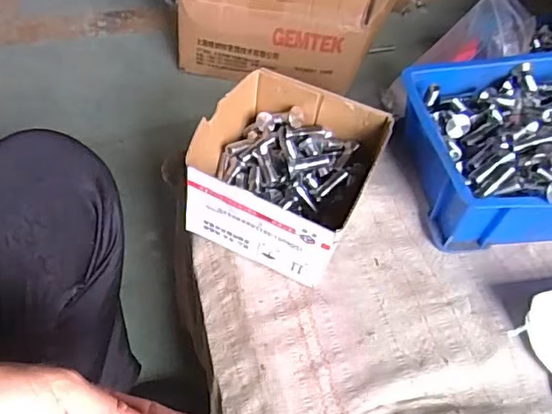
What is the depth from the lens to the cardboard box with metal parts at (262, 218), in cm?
47.5
